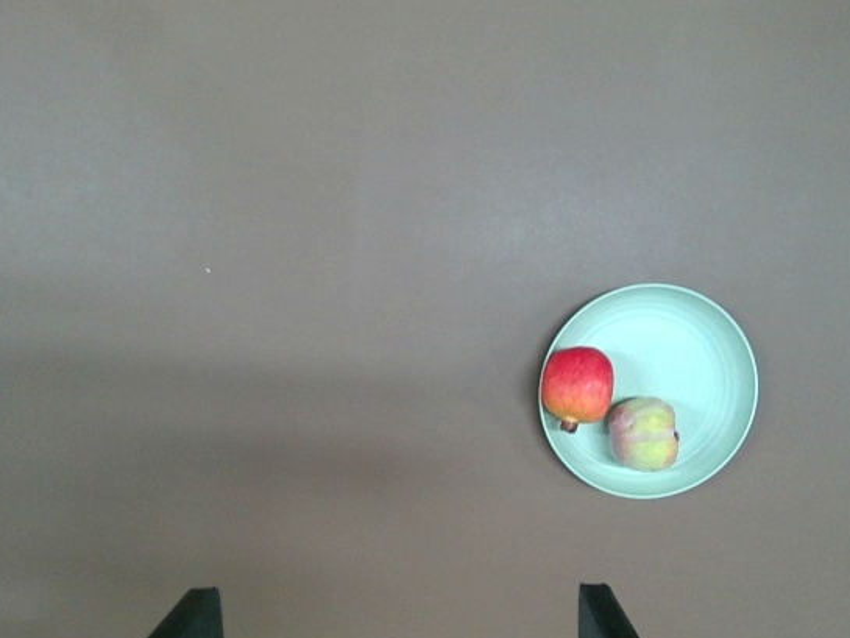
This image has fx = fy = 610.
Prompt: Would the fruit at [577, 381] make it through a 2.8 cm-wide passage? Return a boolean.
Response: False

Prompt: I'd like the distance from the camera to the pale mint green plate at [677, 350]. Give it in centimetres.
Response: It's 63.3 cm away.

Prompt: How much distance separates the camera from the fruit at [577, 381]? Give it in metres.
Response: Approximately 0.573 m.

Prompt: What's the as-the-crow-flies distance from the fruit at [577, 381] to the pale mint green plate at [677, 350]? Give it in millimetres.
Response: My estimate is 137 mm.

